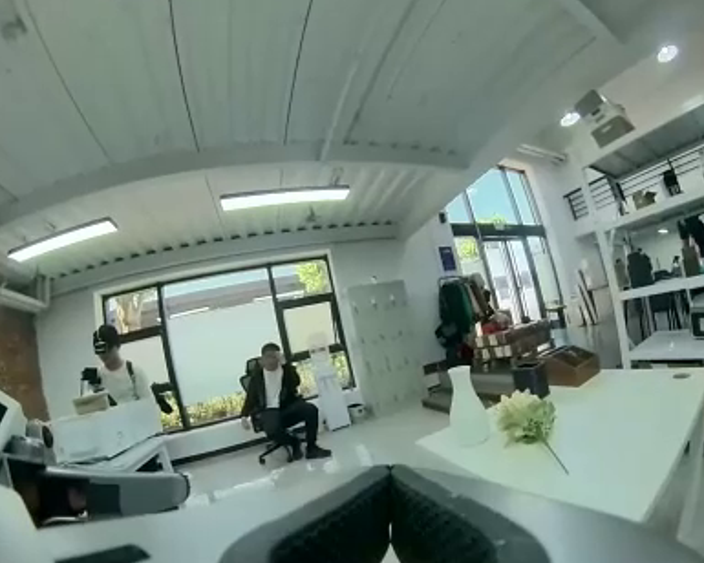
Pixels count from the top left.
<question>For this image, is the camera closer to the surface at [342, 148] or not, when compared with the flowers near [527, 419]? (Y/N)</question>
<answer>N</answer>
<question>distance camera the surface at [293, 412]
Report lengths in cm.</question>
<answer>262.1</answer>
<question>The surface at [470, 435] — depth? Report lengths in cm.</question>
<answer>56.6</answer>
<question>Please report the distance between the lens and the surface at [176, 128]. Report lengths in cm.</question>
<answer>185.6</answer>
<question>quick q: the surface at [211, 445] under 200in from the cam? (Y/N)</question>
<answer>Y</answer>
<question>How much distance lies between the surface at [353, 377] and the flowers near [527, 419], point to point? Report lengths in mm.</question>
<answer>3786</answer>
